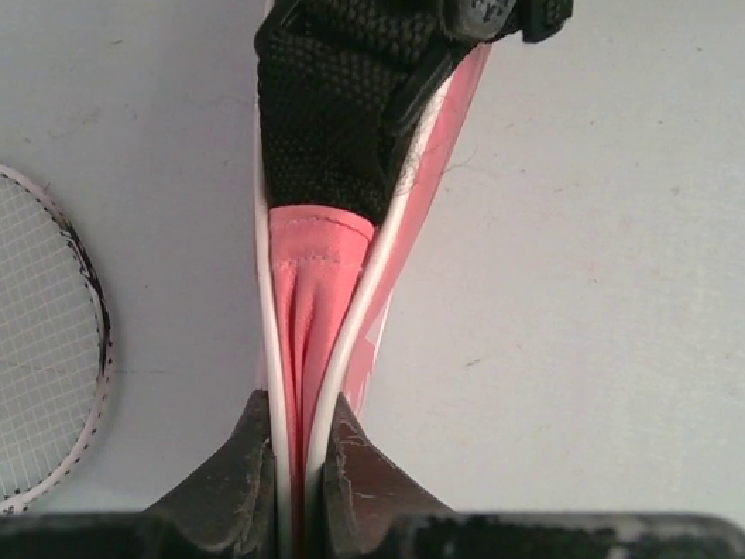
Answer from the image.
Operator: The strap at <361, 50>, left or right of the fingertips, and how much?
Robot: 10 mm to the right.
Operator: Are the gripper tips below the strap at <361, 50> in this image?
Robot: Yes.
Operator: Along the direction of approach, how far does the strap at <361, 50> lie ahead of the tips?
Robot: 11 mm.
